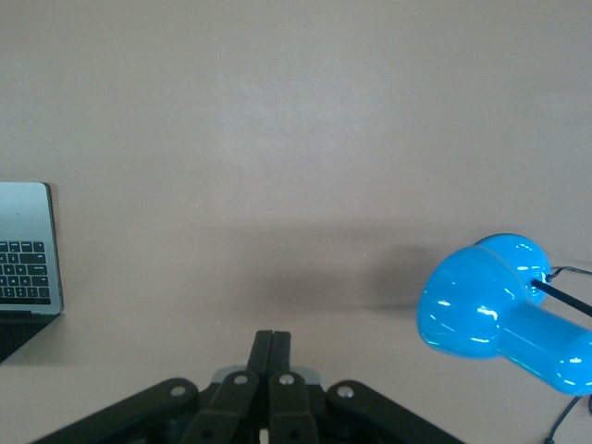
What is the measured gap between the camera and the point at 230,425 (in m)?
0.089

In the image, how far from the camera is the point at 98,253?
1.836 ft

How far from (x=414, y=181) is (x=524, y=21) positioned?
10.36 inches

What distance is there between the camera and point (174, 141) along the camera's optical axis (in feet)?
1.738

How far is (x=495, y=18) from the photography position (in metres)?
0.494

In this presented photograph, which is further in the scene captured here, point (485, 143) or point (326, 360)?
point (326, 360)

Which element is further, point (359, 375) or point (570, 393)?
point (359, 375)

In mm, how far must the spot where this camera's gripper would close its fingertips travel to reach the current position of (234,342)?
446

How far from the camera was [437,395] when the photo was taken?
58.8 cm

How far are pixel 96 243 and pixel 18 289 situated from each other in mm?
149

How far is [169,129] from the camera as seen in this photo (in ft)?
1.730

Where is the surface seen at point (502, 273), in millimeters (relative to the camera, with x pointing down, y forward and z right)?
(47, 335, 193)

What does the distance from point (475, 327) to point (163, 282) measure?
447 millimetres

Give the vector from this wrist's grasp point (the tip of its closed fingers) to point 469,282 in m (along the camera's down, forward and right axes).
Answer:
(-0.004, 0.169, 0.171)

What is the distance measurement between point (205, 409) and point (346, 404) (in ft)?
0.130

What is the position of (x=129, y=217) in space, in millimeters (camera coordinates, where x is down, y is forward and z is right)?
(-9, 550, -260)

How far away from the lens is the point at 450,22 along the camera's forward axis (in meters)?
0.496

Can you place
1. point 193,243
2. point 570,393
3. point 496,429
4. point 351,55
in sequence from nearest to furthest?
point 570,393, point 351,55, point 193,243, point 496,429

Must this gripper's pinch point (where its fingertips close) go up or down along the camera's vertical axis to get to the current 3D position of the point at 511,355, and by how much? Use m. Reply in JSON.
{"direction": "down", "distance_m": 0.054}

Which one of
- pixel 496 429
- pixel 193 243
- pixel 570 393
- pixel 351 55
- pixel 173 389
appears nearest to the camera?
pixel 173 389

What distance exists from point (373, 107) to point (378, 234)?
0.614ft

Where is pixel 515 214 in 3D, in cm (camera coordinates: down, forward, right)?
(-1.4, 53.7, 32.9)

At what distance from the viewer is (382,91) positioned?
512 mm

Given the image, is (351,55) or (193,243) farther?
(193,243)

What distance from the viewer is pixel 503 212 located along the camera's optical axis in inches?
21.15

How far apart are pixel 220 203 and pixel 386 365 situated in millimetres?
373

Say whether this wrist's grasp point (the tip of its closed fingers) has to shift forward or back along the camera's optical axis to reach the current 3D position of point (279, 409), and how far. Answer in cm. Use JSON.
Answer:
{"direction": "back", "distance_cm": 6.4}
